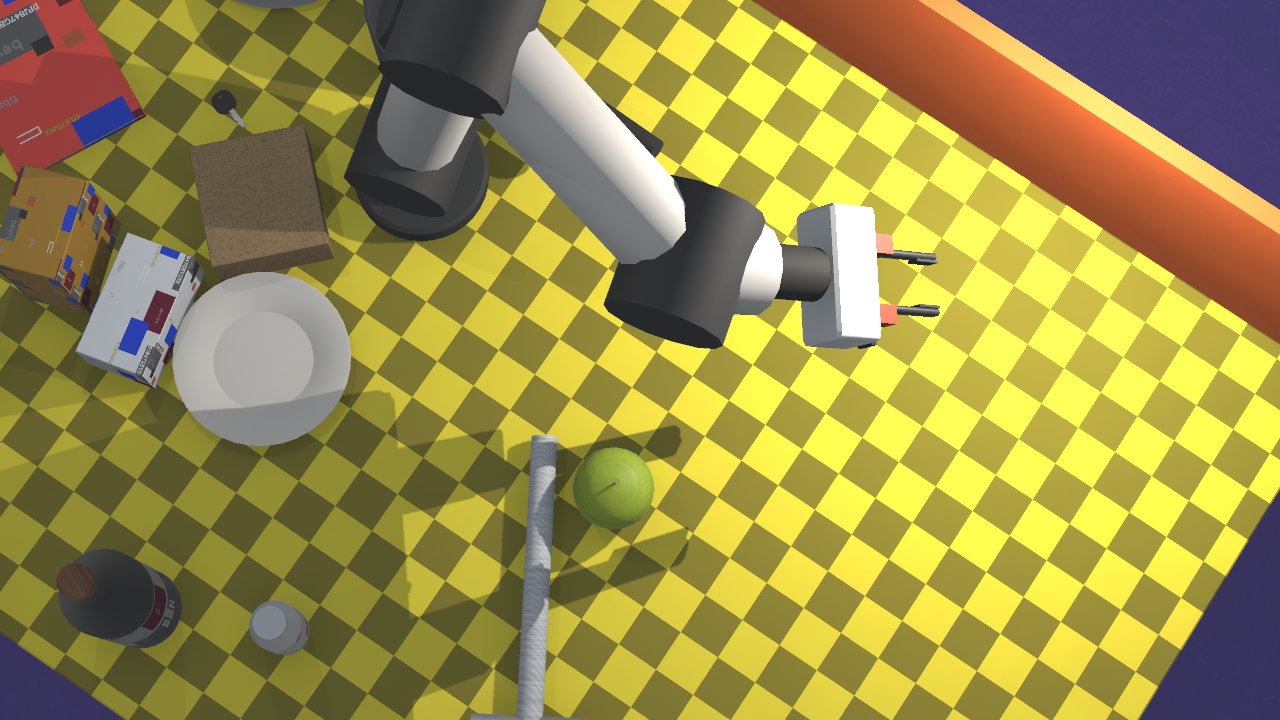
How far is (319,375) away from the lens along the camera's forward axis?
6.873 feet

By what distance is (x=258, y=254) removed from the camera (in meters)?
2.06

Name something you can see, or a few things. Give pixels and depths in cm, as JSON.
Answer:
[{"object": "key", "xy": [226, 105], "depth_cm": 214.5}, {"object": "box", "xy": [140, 310], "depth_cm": 203.8}]

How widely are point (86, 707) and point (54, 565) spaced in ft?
2.43

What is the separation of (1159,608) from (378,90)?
900 mm

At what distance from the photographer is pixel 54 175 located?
77.39 inches

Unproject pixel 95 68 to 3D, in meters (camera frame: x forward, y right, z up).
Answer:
(2.140, -0.540, 0.289)

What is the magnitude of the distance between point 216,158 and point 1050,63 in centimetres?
79.5

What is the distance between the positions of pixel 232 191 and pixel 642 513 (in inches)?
19.63

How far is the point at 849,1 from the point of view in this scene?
6.934ft

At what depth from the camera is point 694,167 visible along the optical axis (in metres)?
2.16

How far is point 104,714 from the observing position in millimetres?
2741

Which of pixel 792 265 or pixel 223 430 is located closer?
pixel 792 265

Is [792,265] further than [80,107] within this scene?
No

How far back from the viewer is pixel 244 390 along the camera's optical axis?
2.09 m

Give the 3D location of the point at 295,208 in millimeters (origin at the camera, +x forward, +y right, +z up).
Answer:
(2066, -330, 145)

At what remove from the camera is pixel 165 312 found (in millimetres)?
2039
